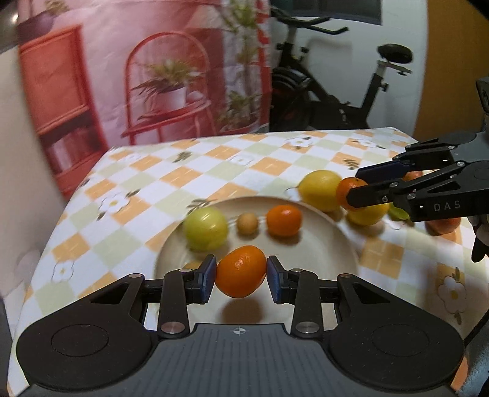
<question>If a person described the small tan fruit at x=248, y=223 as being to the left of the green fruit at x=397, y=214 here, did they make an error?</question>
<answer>No</answer>
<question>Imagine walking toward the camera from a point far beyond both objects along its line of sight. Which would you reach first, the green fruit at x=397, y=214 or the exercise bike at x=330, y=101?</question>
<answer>The exercise bike</answer>
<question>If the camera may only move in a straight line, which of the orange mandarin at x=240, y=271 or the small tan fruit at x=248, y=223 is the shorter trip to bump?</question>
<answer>The orange mandarin</answer>
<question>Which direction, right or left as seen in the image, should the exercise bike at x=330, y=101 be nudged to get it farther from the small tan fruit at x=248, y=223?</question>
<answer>Right</answer>
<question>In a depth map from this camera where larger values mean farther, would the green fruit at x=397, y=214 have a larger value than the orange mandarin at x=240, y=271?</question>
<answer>Yes</answer>
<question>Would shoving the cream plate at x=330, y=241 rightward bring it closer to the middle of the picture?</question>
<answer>No</answer>
